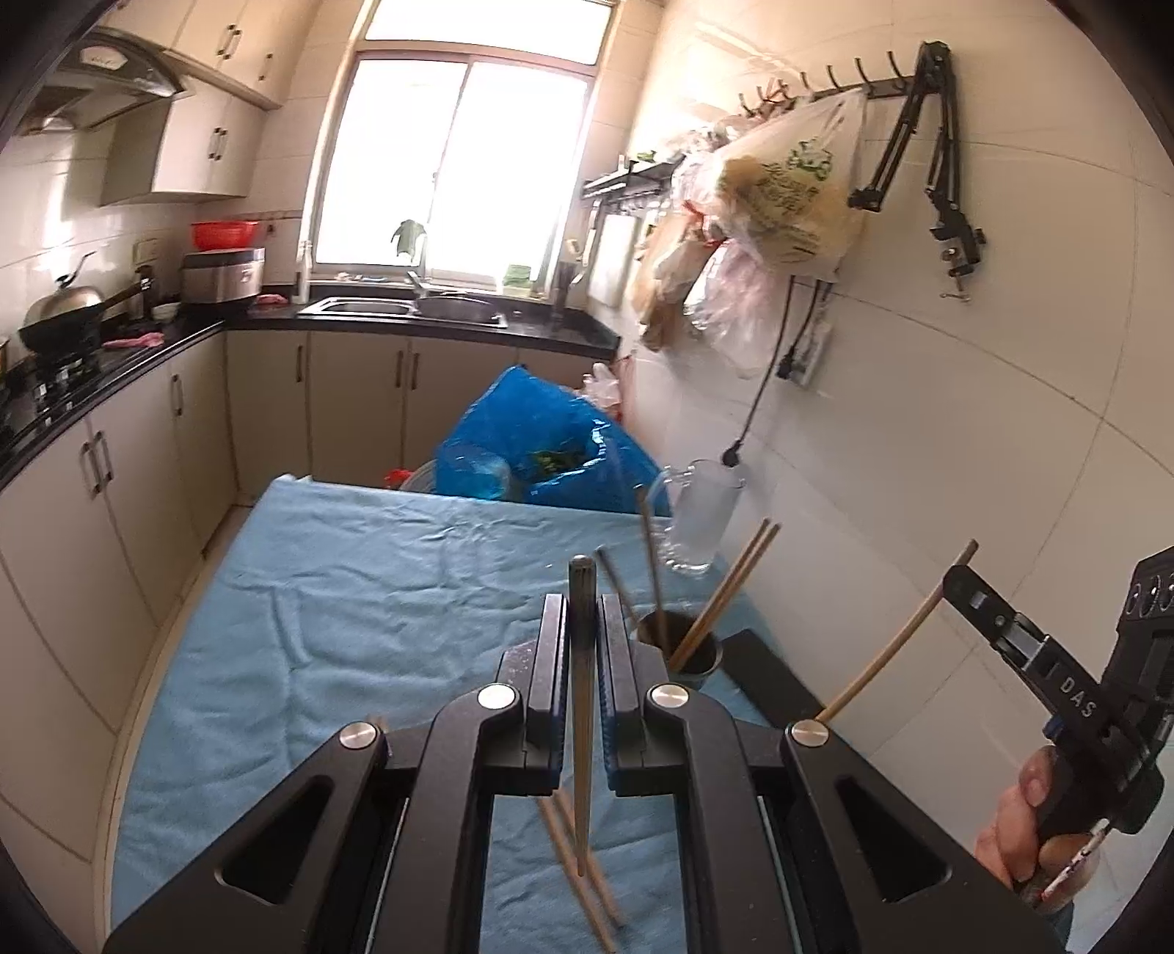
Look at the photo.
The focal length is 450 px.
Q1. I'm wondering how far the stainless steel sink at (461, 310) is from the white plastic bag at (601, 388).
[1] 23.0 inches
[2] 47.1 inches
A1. 1

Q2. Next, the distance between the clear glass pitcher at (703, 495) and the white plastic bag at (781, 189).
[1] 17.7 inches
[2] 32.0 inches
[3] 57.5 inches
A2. 1

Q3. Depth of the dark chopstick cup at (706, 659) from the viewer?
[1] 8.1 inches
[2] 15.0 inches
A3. 2

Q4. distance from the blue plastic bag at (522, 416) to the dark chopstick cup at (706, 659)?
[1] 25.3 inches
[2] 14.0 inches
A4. 1

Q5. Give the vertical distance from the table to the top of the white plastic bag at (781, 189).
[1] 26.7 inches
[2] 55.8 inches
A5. 1

